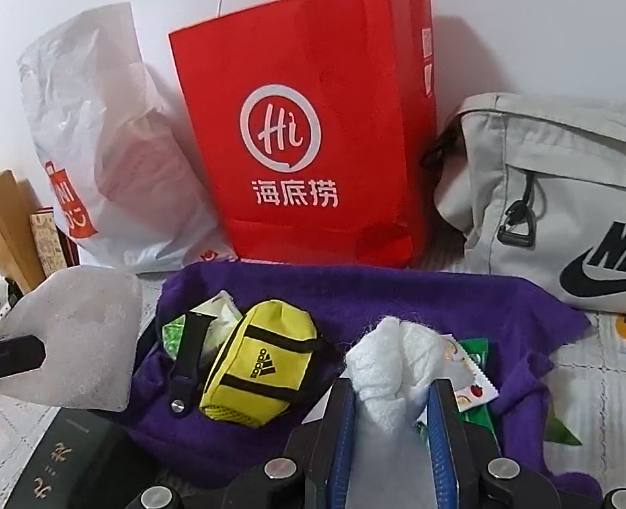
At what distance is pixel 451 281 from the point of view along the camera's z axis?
12.94 inches

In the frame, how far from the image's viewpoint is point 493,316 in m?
0.305

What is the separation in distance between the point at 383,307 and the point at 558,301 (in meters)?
0.152

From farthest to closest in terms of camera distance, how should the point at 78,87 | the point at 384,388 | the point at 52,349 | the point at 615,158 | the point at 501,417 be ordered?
1. the point at 78,87
2. the point at 615,158
3. the point at 501,417
4. the point at 52,349
5. the point at 384,388

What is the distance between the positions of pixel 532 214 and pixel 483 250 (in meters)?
0.058

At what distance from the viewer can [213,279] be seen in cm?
41.5

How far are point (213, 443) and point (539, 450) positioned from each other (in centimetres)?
22.7

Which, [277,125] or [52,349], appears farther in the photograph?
[277,125]

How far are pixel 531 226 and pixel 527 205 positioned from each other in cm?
1.7

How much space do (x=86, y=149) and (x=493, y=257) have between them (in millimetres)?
418

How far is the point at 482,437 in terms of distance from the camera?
81 mm

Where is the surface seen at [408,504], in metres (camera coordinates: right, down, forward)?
(0.025, 0.072, 0.099)

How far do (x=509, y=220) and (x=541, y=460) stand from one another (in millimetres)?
197

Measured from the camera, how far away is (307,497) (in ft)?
0.216

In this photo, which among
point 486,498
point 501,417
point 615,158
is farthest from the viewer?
point 615,158

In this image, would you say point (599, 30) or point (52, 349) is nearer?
point (52, 349)

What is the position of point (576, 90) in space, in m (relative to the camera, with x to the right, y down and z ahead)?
(0.261, -0.180, 0.333)

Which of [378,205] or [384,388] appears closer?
[384,388]

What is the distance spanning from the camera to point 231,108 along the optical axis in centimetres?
37.0

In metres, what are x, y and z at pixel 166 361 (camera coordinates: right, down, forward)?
(-0.136, 0.093, 0.346)

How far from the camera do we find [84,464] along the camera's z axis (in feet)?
0.704

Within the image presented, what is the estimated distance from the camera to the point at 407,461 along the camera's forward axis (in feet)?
0.339

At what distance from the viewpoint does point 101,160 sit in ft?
1.255
